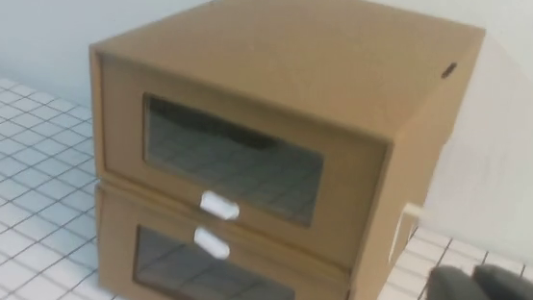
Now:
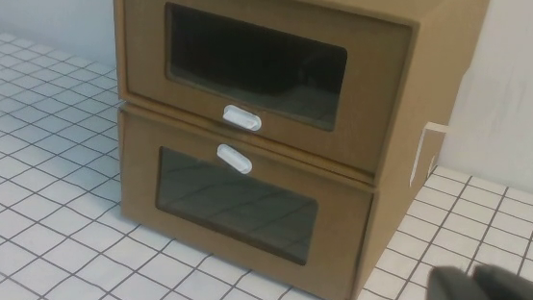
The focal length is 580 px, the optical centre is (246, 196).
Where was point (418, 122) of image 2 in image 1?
[396, 208]
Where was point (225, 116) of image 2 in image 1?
[203, 204]
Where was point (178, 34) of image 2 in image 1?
[157, 120]
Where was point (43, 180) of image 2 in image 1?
[20, 243]
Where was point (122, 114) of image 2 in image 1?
[100, 191]
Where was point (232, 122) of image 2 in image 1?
[210, 209]
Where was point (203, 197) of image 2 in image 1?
[180, 275]
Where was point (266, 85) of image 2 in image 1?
[244, 175]
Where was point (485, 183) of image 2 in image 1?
[465, 247]
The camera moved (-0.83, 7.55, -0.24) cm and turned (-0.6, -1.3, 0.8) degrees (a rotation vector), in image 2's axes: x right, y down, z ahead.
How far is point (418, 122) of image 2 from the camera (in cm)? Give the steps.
In image 1: (396, 208)
Lens distortion: small
Corrected for the turn = (396, 208) rotated by (0.6, 1.3, -0.8) degrees = (410, 200)
Shift in y = 200 - 122 = 78 px
Pixels from centre = 200 - 196 = 4 px
Depth = (focal length × move down - pixels from centre × move ahead) / shift = (580 × 7.55 - 4 × (-0.24)) / 78 = (4379 - (-0.96)) / 78 = 4379.96 / 78 = 56.2 cm
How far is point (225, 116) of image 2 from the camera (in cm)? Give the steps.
In image 1: (203, 204)
Lens distortion: small
Corrected for the turn = (203, 204) rotated by (0.6, 1.3, -0.8) degrees = (216, 198)
Shift in y = 198 - 116 = 82 px
Pixels from centre = 198 - 196 = 2 px
Depth = (focal length × move down - pixels from centre × move ahead) / shift = (580 × 7.55 - 2 × (-0.24)) / 82 = (4379 - (-0.48)) / 82 = 4379.48 / 82 = 53.4 cm
